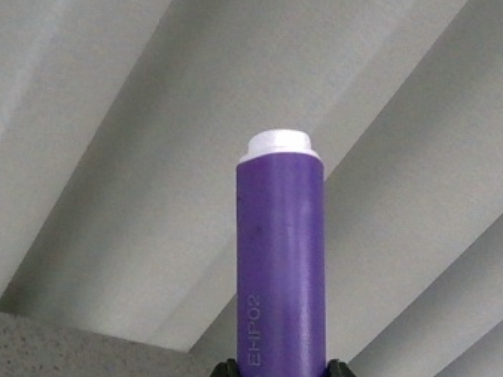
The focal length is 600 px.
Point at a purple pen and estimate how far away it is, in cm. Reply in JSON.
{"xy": [283, 358], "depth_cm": 8.8}
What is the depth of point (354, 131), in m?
0.363
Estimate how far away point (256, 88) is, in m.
0.336
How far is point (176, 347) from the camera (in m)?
0.460
